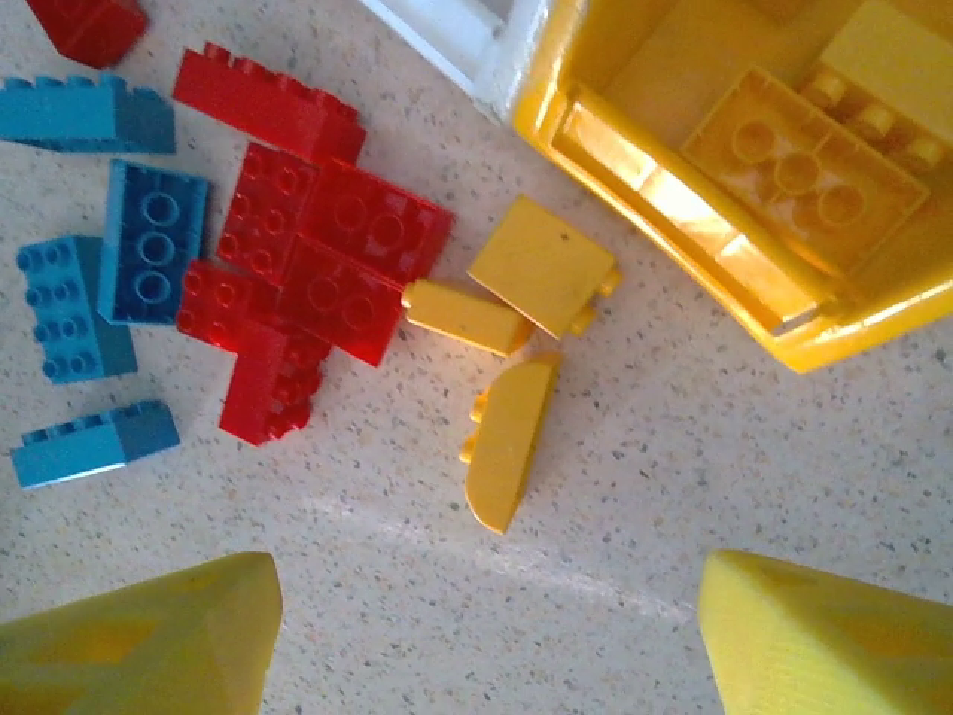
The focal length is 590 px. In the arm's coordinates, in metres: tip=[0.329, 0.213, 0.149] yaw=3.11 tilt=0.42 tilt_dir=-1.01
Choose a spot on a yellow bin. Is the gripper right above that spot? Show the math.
Yellow bin: pixel (877, 321)
Going straight down, the gripper lands at: (572, 414)
Gap right in the picture ≈ 0.082 m
Gap up in the picture ≈ 0.038 m
Picture right, in the arm's axes = (cos(yaw), sin(yaw)) = (cos(3.11), sin(3.11)) = (-1.000, 0.032)
Picture up, in the arm's axes = (-sin(yaw), cos(yaw)) = (-0.032, -1.000)
Move = gap right × picture right + gap up × picture up = 0.082 × (-1.000, 0.032) + 0.038 × (-0.032, -1.000) = (-0.083, -0.035) m
New position = tip + move = (0.329, 0.213) + (-0.083, -0.035) = (0.246, 0.178) m
Distance to move = √((-0.083)² + (-0.035)²) = 0.090 m
Lined up (within 0.02 m)? 0.090 ≥ 0.02, so no
